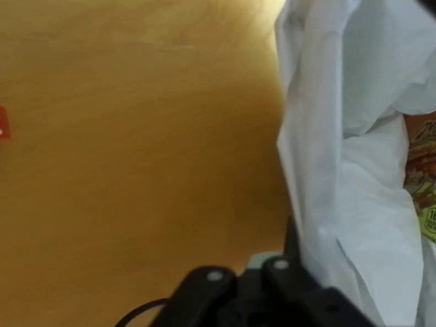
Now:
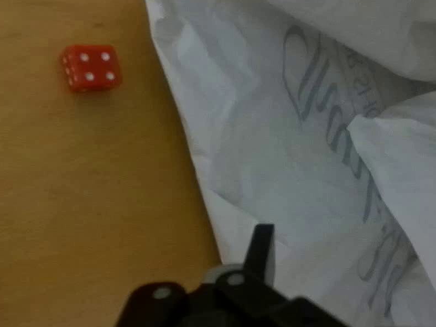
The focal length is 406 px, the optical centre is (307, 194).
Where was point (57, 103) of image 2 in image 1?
out of view
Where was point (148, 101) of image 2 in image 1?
[32, 150]
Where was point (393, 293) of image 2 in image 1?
hidden
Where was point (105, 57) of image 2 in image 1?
out of view
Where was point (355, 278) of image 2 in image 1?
hidden
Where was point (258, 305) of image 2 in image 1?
on the gripper
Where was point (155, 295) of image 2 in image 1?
on the gripper
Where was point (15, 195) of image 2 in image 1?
out of view
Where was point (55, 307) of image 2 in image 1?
out of view
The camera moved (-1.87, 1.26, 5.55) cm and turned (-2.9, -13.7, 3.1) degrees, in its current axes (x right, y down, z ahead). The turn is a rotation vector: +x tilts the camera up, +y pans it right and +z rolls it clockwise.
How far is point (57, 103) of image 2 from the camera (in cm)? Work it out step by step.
Same point in image 1: out of view, so can't triangulate
Estimated depth ≈ 15.0 cm
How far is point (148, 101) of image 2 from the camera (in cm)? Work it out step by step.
Same point in image 1: (32, 150)
Lens distortion: small
Without the rotation = (32, 150) rotated by (2.9, 13.7, -3.1) degrees = (153, 146)
Parallax in y = 146 - 101 = 45 px
Pixels from centre = 146 - 194 = -48 px
Depth = (focal length * move down - pixels from centre * move ahead) / parallax = (406 * 1.26 - (-48) * 5.55) / 45 = (511.56 - (-266.4)) / 45 = 777.96 / 45 = 17.3 cm
